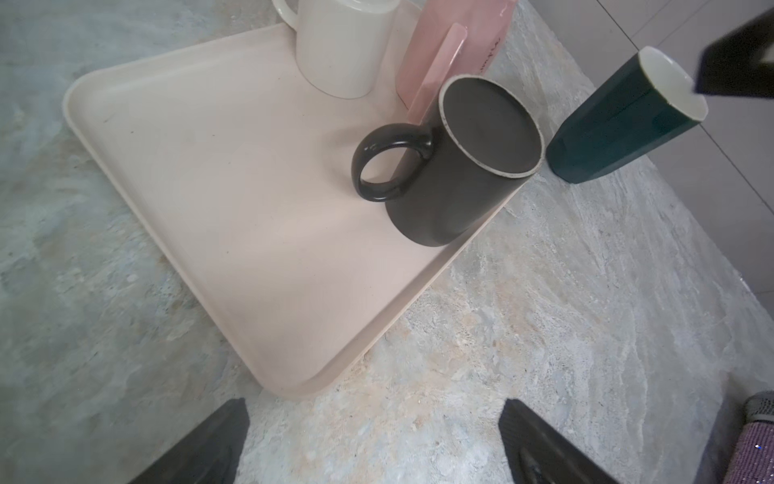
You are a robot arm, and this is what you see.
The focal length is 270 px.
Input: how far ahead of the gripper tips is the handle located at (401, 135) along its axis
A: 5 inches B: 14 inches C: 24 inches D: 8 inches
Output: A
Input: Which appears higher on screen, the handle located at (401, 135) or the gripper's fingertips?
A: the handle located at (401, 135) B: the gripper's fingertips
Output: A
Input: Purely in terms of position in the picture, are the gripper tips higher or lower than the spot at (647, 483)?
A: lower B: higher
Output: B
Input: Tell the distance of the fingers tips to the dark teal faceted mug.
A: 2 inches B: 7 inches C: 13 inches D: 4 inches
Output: C
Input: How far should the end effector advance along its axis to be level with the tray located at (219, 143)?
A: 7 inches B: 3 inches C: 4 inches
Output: A
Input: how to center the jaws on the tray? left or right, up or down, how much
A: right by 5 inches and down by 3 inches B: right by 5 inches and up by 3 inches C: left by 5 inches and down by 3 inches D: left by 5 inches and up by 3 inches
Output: D
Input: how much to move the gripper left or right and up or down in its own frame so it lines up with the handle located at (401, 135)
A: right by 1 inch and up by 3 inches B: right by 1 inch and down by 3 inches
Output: A
